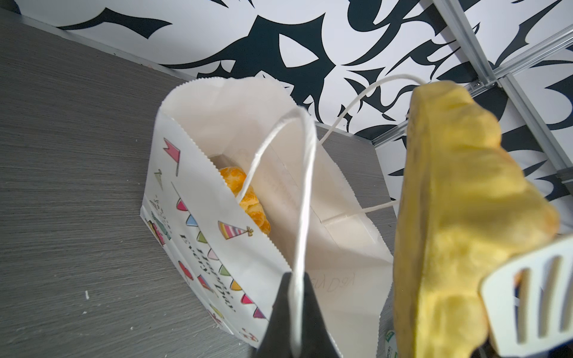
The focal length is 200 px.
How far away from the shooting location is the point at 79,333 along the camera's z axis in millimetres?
239

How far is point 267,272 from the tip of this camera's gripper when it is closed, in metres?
0.043

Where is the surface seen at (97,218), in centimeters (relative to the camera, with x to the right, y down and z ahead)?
(-27.4, 5.8, 28.1)

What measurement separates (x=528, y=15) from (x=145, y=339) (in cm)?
96.9

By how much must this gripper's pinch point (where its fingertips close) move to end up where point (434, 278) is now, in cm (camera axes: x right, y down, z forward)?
(5.8, -1.0, -1.0)

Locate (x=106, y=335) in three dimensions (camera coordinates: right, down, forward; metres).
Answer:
(-0.231, 0.187, 0.250)

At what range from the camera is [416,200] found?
0.098 m

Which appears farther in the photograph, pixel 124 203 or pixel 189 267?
pixel 124 203

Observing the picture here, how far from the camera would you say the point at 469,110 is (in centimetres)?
9.4

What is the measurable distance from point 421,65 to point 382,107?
6.71 inches

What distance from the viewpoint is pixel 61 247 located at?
252 mm

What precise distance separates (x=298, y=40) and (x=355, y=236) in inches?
15.99

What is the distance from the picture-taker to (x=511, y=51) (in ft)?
1.885

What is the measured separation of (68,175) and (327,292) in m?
0.369

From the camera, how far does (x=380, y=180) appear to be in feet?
2.764

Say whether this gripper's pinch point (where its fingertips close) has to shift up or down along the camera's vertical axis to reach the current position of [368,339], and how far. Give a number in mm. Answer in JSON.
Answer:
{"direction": "down", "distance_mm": 67}

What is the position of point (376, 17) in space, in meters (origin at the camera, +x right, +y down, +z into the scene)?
(0.174, -0.312, 0.434)

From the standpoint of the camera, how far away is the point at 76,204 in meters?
0.273

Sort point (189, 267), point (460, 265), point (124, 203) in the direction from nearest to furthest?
point (460, 265)
point (189, 267)
point (124, 203)

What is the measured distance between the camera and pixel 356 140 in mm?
838

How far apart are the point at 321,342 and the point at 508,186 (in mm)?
86

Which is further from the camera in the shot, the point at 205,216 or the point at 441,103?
the point at 205,216

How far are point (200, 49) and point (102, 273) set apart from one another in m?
0.399

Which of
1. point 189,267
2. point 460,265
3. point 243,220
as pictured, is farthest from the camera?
point 189,267

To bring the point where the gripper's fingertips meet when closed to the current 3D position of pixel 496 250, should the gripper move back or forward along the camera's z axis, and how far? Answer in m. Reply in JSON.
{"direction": "back", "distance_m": 0.020}

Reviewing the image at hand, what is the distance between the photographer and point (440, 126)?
97 millimetres
